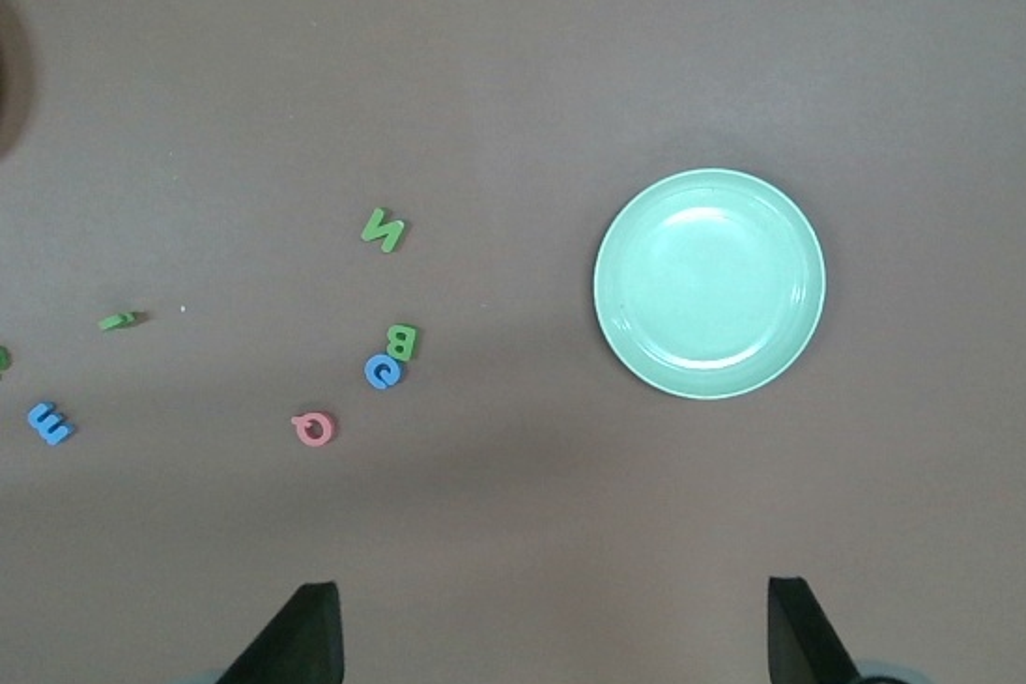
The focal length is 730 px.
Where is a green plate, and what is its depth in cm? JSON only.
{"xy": [709, 283], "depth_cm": 64.0}
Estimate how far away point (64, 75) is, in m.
0.624
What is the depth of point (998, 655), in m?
0.697
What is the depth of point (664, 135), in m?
0.623
